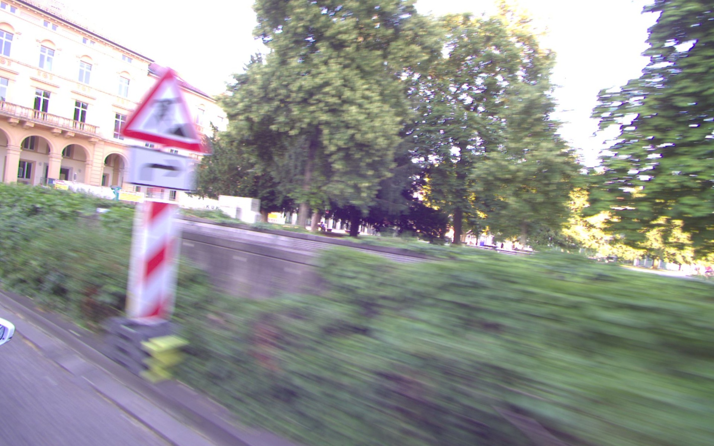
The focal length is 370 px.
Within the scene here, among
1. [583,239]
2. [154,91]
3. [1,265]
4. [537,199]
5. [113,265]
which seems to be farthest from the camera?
[583,239]

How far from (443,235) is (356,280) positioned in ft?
97.4

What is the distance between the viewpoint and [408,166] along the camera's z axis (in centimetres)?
2091

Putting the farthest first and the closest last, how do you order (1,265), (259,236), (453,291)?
(259,236) → (1,265) → (453,291)

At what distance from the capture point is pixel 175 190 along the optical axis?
3.33 metres

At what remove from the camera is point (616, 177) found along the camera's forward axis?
12.5 metres

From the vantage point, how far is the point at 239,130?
39.6 feet

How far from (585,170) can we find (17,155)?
46.3 meters

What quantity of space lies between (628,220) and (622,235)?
659 millimetres

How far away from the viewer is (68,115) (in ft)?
124

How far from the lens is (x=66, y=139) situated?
124 feet

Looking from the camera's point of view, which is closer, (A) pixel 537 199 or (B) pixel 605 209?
(B) pixel 605 209

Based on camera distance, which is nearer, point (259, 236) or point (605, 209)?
point (259, 236)

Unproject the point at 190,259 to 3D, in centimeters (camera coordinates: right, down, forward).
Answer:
(-195, 29, 427)

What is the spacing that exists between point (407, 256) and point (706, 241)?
11.5 meters

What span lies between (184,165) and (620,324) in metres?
3.55

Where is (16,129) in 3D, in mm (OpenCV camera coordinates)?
(-32171, -9365, 34526)

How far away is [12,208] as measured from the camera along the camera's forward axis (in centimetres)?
744

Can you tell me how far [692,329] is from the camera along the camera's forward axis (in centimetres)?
208

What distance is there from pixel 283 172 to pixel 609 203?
1630cm

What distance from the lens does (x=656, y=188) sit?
1193 cm

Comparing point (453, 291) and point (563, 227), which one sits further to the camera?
point (563, 227)

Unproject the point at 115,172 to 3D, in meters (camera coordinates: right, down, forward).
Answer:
(-30.38, -7.25, 45.82)
